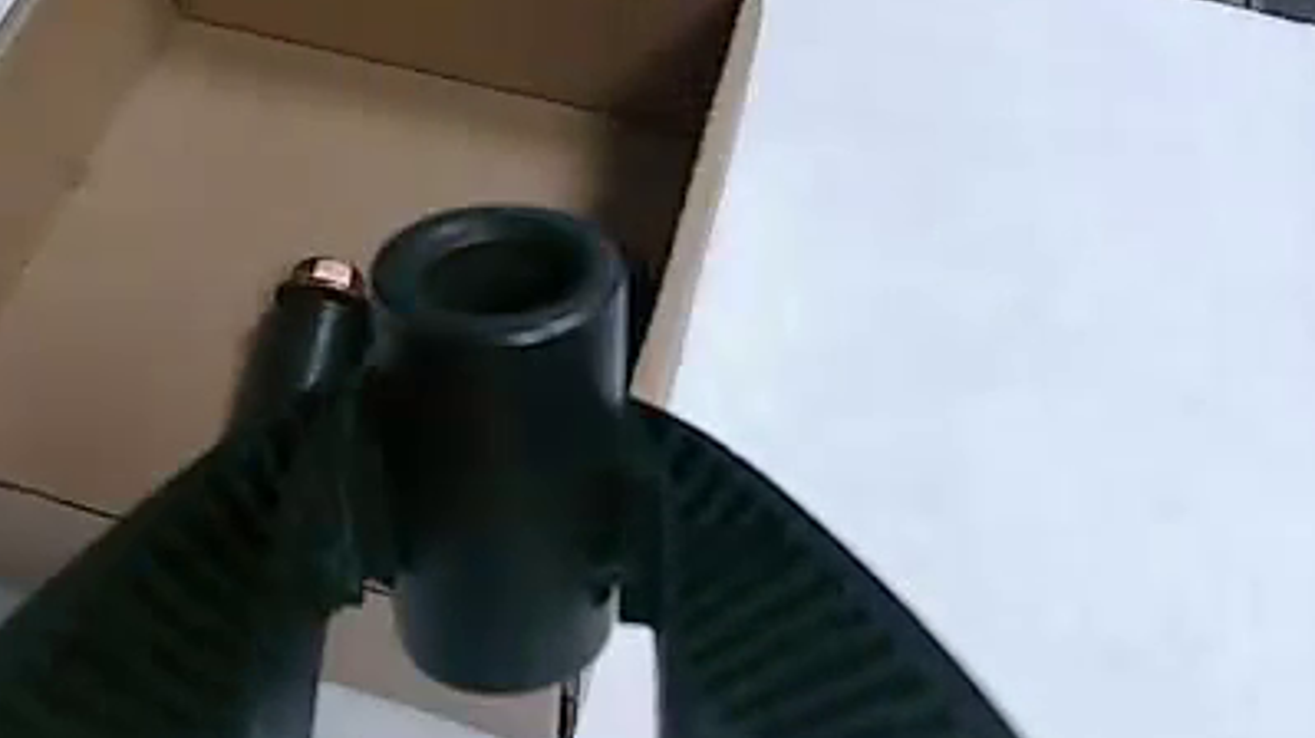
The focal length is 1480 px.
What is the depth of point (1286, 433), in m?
0.310
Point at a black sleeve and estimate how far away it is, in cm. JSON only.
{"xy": [499, 390], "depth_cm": 11.8}
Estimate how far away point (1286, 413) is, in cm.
31.3
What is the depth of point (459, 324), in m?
0.118
